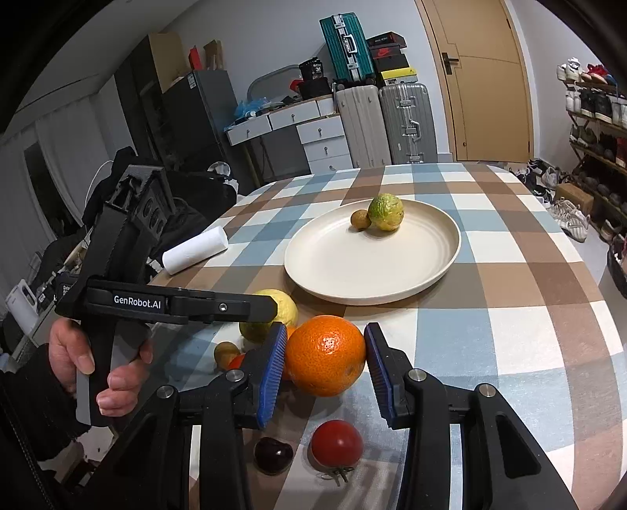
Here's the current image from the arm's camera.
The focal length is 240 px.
The dark plum at (273, 455) lies at roughly 4.4 inches from the camera.
The distance between the lens and the checked tablecloth at (490, 326) is 6.4 inches.
The surface at (138, 248) appears at a camera distance of 5.6 inches.
In the depth comparison of the surface at (259, 461) and the white paper roll at (195, 250), the closer one is the surface at (259, 461).
Between the surface at (424, 148) and the surface at (428, 376), the distance is 70.8 inches.
In terms of distance to the camera, between the surface at (265, 348) and the surface at (255, 89) the larger belongs to the surface at (255, 89).
Looking at the surface at (428, 376) and the surface at (251, 156), the one further back is the surface at (251, 156).
